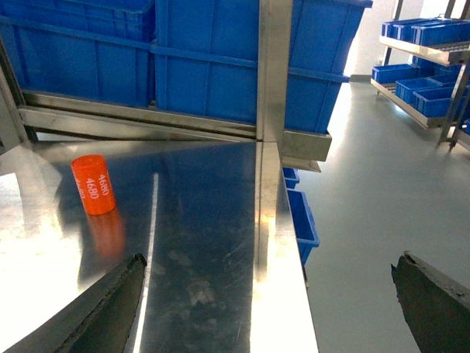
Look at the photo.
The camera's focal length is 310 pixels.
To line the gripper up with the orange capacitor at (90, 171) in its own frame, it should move 22.8 cm left and 12.8 cm down.
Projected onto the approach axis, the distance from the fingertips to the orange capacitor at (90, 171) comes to 32.2 cm.
